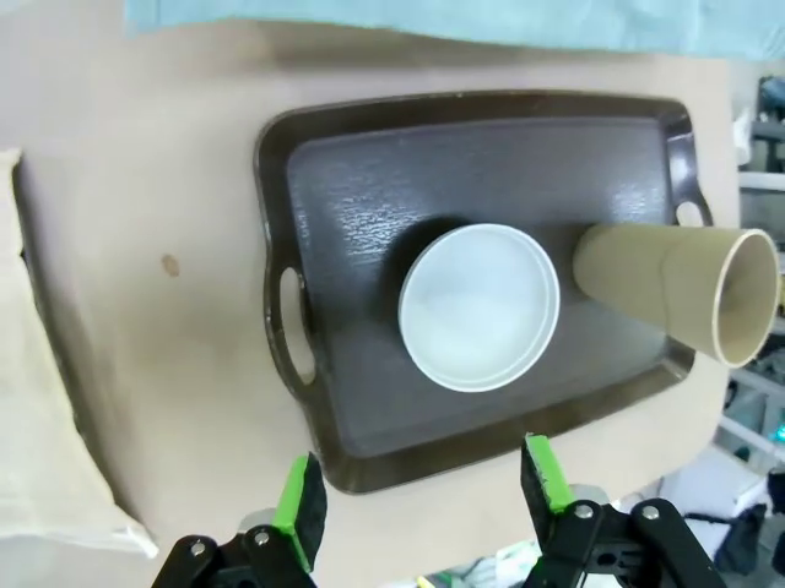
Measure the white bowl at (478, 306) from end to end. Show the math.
Physical size ≈ 12.2 cm
Edges: (478, 224), (478, 391)
Apparent size = 391 - 224 = 167 px
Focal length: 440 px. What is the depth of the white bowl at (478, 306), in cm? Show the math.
Distance = focal length · physical size / apparent size = 440 · 12.2 / 167 = 32.1 cm
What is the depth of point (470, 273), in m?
0.326
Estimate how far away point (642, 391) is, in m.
0.406
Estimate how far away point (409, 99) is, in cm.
29.1
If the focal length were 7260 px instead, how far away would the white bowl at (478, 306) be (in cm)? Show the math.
Distance = focal length · physical size / apparent size = 7260 · 12.2 / 167 = 530.4 cm
